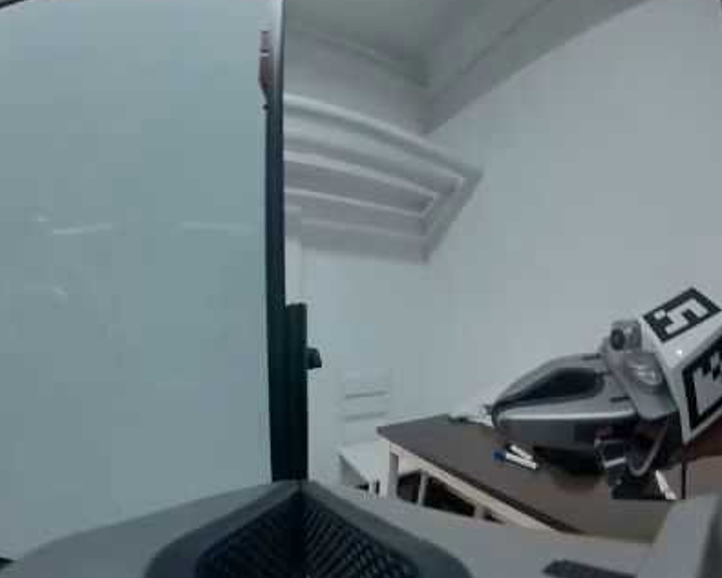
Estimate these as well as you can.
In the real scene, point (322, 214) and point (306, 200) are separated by 0.133m, point to point.
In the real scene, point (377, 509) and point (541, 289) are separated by 1.612m, point to point.
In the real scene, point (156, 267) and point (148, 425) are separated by 0.158m, point to point.
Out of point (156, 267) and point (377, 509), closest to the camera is point (377, 509).
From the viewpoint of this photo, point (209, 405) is 0.223m away.
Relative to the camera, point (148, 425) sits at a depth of 0.190m.
